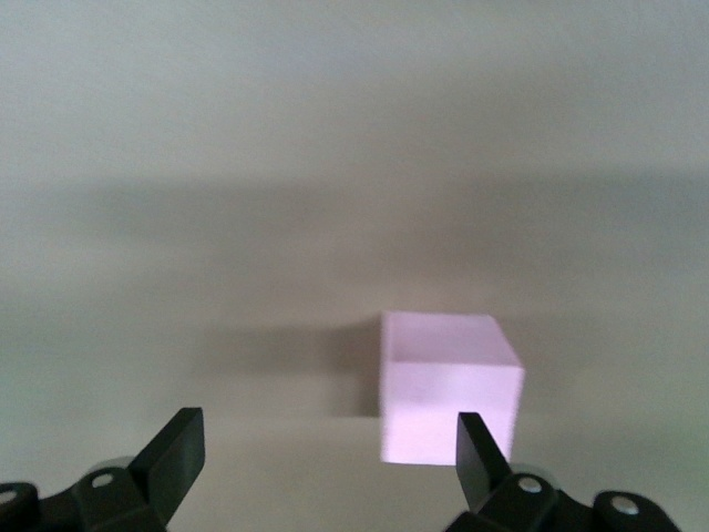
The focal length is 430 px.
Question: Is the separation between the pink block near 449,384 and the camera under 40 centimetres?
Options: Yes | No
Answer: Yes

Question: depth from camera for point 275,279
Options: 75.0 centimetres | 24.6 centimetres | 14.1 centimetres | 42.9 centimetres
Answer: 24.6 centimetres

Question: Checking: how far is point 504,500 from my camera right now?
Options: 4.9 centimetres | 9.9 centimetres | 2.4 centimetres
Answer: 9.9 centimetres

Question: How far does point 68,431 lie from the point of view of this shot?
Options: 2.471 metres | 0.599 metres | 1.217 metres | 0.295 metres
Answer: 0.295 metres

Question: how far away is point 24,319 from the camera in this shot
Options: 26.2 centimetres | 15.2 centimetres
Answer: 26.2 centimetres

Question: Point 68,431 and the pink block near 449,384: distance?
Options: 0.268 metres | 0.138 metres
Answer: 0.268 metres

